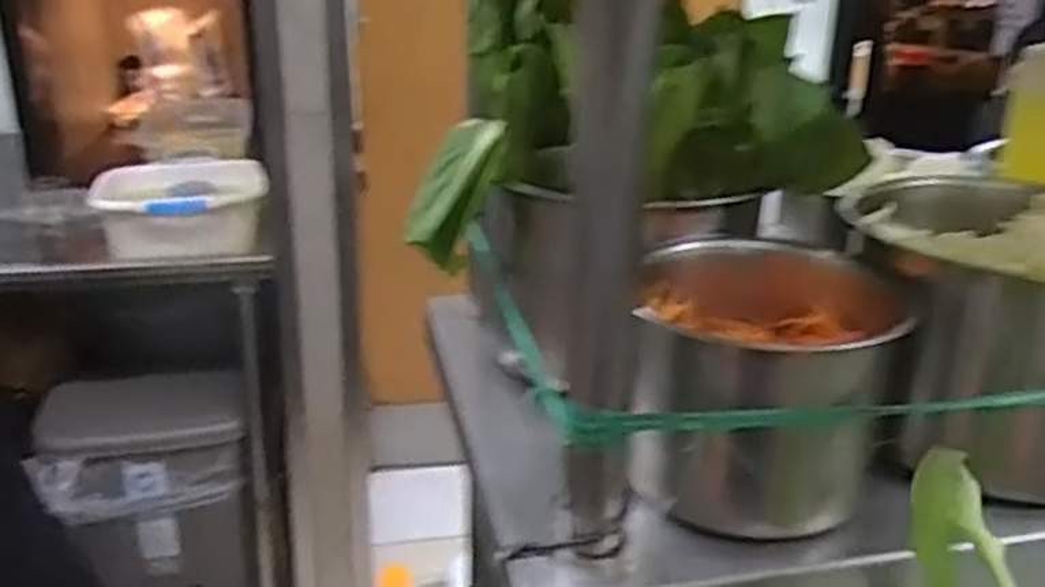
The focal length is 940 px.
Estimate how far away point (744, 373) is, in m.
0.35
